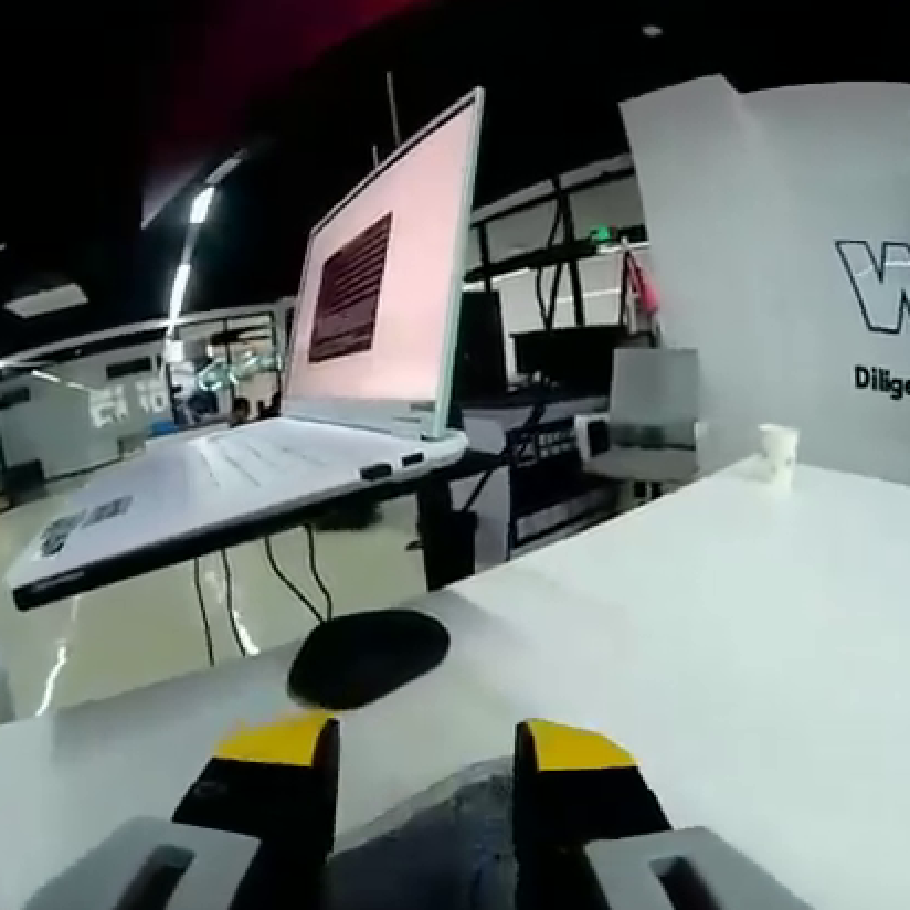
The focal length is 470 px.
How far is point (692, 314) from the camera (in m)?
1.969
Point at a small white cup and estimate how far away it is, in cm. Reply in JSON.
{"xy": [776, 438], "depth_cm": 51.7}
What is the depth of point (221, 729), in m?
0.225
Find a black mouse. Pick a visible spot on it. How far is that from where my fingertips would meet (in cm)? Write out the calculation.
Where the fingertips would meet: pixel (450, 700), depth ≈ 12.8 cm
Black mouse: pixel (354, 659), depth ≈ 25.9 cm
Forward = object depth - fingertip depth = 25.9 - 12.8 = 13.1 cm
Right of the fingertips ≈ -4.4 cm
Down from the fingertips ≈ 3.1 cm
Distance = √(forward² + right² + down²) = √(13.1² + (-4.4)² + 3.1²) = 14.2 cm
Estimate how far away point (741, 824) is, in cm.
12.2
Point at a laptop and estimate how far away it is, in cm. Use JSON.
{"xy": [383, 266], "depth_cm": 31.6}
